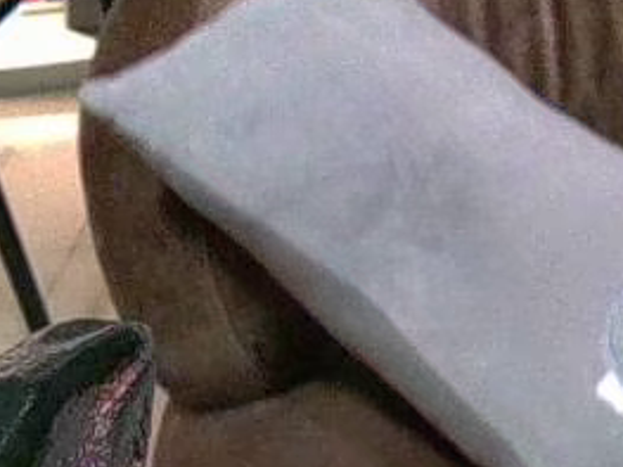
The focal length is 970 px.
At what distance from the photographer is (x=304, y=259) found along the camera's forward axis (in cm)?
54.8

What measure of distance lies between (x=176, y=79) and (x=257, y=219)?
0.310ft

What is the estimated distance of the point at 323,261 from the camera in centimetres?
54.4

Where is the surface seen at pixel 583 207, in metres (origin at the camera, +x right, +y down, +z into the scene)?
(0.149, -0.014, 0.520)

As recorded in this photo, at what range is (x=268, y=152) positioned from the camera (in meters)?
0.55

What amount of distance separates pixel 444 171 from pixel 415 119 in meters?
0.04

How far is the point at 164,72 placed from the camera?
0.57 meters

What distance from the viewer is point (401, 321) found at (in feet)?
1.72

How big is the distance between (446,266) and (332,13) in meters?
0.18

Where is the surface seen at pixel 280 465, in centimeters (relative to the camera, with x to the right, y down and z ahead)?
(-2.0, 15.5, 64.2)

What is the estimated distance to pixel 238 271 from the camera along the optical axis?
25.45 inches

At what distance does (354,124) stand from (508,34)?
29.4 cm

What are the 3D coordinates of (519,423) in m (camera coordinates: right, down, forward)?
(0.105, 0.095, 0.476)

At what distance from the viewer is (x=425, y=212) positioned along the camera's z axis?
522mm

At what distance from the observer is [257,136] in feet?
1.80

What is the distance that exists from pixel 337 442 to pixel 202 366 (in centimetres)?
11.0

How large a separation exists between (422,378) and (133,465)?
1.398ft

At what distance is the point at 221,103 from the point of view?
1.828 ft
